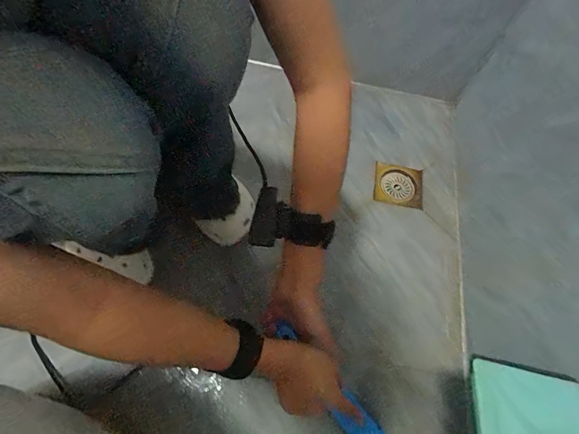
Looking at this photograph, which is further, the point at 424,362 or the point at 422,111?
the point at 422,111

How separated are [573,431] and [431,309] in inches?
9.96

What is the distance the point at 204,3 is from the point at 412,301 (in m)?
0.514

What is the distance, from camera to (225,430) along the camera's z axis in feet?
1.415

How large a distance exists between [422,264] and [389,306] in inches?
4.02

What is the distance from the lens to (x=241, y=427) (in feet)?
1.424

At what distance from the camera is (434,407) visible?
17.74 inches

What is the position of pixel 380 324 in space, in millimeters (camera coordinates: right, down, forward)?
(152, 179, 514)

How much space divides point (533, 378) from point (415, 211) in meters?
0.363

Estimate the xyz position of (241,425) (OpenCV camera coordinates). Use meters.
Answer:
(-0.067, 0.294, 0.435)

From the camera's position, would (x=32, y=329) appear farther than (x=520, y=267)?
No

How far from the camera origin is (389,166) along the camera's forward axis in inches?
27.06

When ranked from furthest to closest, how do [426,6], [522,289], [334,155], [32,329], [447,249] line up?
[426,6]
[447,249]
[522,289]
[334,155]
[32,329]

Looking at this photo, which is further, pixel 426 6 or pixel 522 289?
pixel 426 6

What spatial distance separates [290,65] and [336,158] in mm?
96

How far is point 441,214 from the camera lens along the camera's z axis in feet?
2.093

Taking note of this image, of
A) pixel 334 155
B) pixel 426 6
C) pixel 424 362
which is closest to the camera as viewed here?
pixel 334 155

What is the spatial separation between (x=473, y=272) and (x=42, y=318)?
583 mm

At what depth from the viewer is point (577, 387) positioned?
0.987 ft

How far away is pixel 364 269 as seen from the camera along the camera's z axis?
554 millimetres

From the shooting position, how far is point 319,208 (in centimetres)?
32.7

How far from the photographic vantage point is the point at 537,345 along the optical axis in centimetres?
36.6

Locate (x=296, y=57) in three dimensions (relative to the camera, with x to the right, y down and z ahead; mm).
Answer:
(6, -141, 272)
